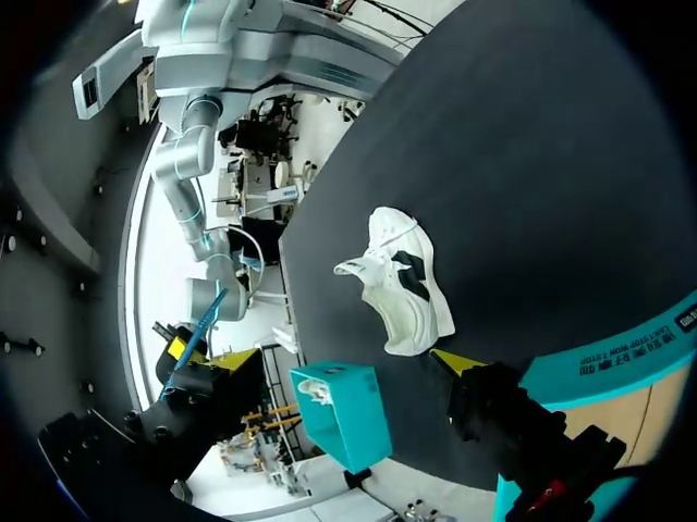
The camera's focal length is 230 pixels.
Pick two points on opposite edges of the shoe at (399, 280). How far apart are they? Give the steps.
True size ≈ 14.1 cm
Opposite edges: (367, 302), (433, 259)
Size in the image = √((433 − 367)² + (302 − 259)²) = 79 px
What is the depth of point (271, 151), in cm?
323.5
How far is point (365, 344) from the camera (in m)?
0.597
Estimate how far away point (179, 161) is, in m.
0.422
